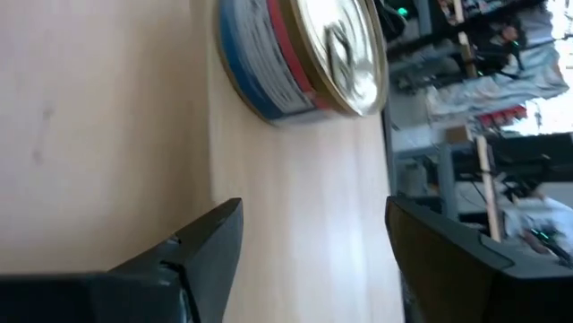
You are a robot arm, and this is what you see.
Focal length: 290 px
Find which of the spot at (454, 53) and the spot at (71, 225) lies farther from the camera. spot at (454, 53)
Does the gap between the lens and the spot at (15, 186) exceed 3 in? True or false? True.
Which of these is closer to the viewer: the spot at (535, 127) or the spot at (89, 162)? spot at (89, 162)
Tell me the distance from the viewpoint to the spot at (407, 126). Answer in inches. 136.6
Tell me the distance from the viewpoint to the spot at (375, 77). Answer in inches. 5.9
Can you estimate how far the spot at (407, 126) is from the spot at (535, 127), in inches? 72.7
